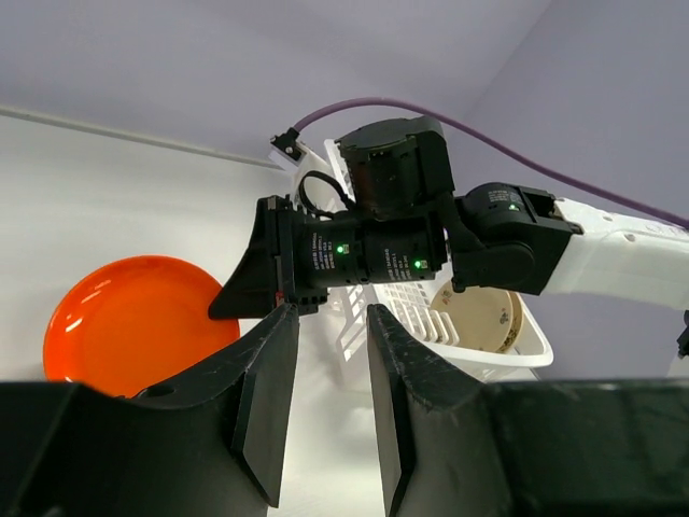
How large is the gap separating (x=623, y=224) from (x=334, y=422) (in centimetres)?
36.5

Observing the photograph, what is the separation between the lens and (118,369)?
34.8 cm

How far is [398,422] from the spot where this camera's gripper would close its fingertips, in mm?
80

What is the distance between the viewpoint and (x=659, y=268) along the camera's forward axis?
0.308 meters

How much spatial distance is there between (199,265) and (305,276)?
0.276 metres

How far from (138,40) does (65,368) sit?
52.1 centimetres

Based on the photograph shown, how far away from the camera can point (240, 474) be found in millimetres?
75

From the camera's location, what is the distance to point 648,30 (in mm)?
734

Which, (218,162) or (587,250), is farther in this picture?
(218,162)

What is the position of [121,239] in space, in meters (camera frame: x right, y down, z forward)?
(-0.283, -0.031, 0.522)

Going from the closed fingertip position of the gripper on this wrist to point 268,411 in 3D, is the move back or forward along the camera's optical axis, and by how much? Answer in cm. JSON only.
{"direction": "back", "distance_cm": 5.1}

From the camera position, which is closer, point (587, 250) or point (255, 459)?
point (255, 459)

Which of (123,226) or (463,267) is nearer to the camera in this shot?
(463,267)

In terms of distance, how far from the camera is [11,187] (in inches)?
19.22

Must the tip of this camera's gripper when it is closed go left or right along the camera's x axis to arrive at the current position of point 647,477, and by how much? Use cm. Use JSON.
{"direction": "right", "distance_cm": 2.7}

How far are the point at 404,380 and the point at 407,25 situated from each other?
0.855 meters

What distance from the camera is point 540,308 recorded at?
2.870 feet

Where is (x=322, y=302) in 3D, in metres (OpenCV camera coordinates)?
(-0.023, 0.034, 0.379)

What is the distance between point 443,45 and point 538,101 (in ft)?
0.774

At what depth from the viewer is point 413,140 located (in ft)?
0.893

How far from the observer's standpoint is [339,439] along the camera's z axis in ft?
1.601

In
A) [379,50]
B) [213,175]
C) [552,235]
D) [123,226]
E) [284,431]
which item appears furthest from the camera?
[379,50]

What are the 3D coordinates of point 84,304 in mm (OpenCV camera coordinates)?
(-224, 34, 356)

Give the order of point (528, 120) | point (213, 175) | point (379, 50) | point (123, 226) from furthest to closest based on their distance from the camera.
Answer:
point (528, 120) → point (379, 50) → point (213, 175) → point (123, 226)

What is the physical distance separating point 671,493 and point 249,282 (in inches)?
13.73

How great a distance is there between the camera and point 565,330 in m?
0.835

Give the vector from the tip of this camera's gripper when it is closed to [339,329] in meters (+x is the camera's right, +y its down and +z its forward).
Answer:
(-0.006, 0.078, 0.469)
